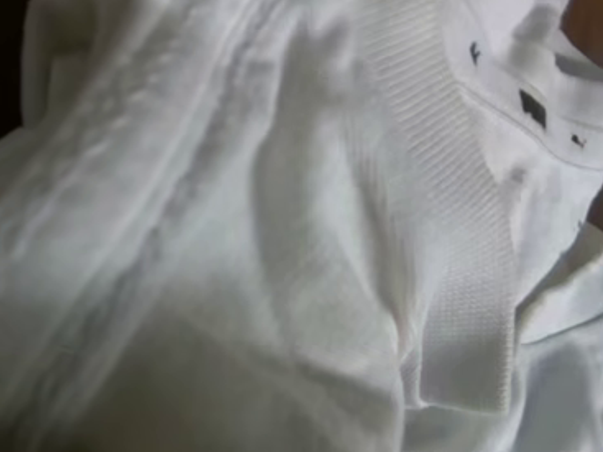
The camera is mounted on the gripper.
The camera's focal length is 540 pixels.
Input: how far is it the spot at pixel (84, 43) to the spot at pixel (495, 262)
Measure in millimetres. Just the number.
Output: 99
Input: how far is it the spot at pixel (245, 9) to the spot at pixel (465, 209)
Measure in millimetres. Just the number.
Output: 66
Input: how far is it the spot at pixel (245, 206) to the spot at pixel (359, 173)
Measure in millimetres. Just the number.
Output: 26
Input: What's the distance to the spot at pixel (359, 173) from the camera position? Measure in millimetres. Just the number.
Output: 107
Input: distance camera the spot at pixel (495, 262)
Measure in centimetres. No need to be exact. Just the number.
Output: 13
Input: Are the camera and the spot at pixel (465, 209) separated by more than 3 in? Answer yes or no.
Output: yes
